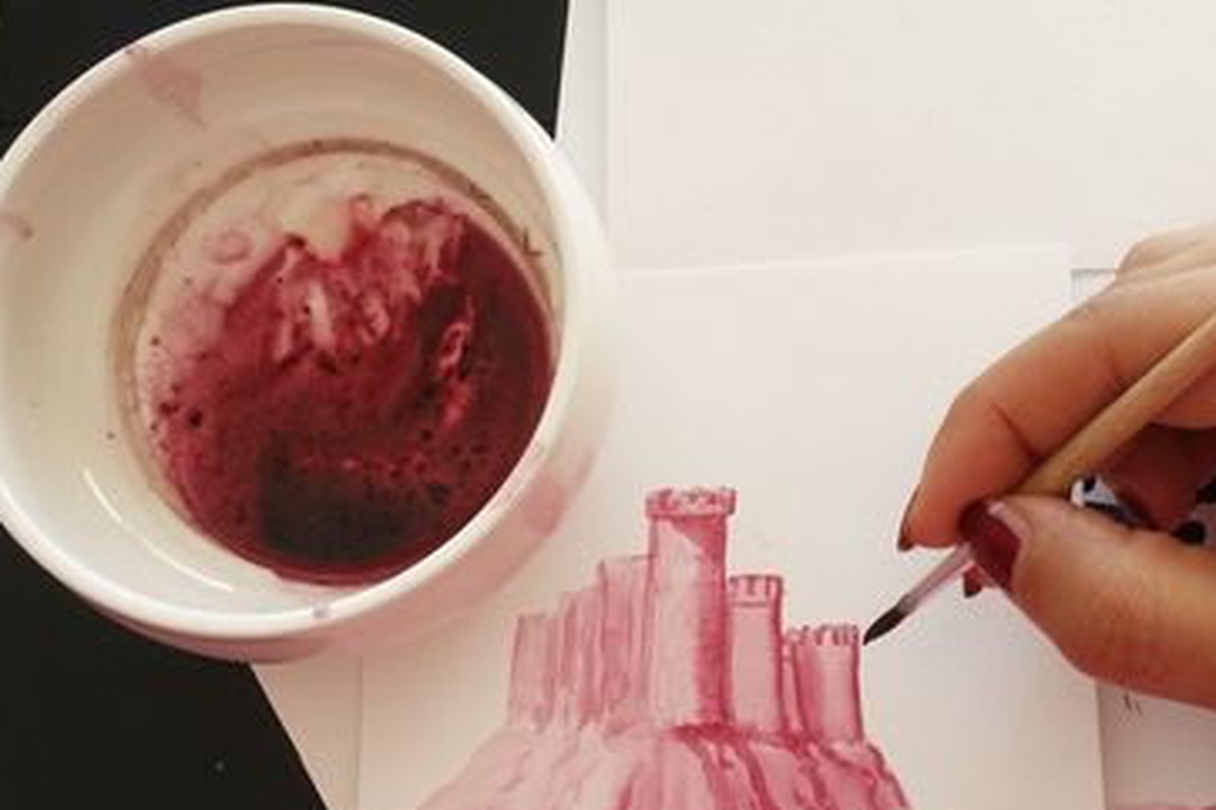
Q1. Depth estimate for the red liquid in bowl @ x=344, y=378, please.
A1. 0.321 m

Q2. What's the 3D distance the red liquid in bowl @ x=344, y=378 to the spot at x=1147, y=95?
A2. 0.144 m

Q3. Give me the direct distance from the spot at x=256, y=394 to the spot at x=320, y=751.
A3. 0.061 m

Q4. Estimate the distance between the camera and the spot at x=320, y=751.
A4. 0.333 m

